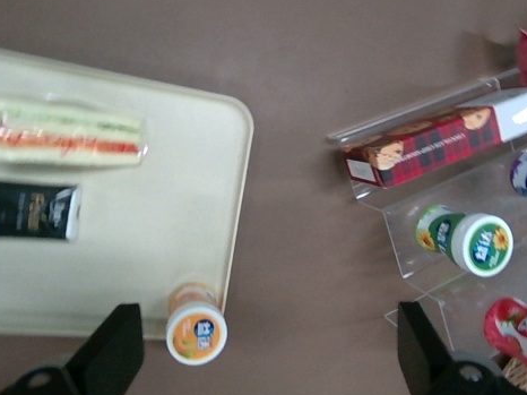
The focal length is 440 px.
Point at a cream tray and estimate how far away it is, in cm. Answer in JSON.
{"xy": [149, 224], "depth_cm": 46.4}
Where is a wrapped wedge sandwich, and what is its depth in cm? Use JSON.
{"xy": [62, 130], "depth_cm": 37.8}
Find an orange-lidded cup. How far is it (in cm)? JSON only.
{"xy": [197, 329], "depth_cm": 40.0}
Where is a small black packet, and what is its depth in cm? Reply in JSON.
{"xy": [34, 211], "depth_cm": 40.6}
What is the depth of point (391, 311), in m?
0.553
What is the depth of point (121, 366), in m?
0.123
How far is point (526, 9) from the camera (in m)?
0.603
